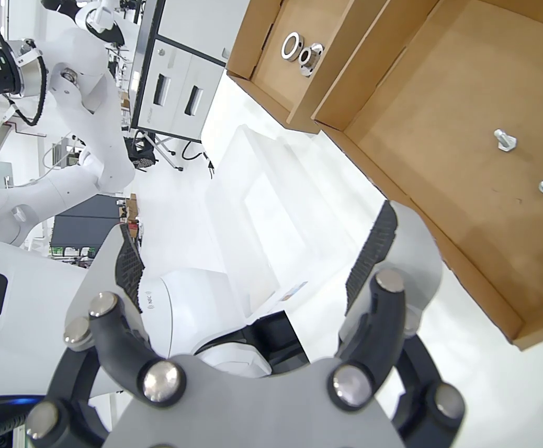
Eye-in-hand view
How far does the camera sit from the point at column 470, row 393? Round it. 0.25 m
Along the viewing direction, how far away is the brushed grey metal plate at column 251, row 443? Round it. 0.05 m
How far does the camera sit from the point at column 238, row 193? Round it. 0.56 m
Which is closer: the point at column 408, row 55, the point at column 294, row 66? the point at column 408, row 55
How long would a straight line from the point at column 512, row 257 to the brushed grey metal plate at column 251, row 443 be? Round it. 0.29 m
Please tell me the depth of the point at column 512, row 257 as seen from the camera. Round it. 0.23 m
How far back from the lens is the point at column 337, row 31? Round it. 0.31 m
What distance is there between the point at column 294, row 66 and the point at column 238, row 193? Round it. 0.29 m
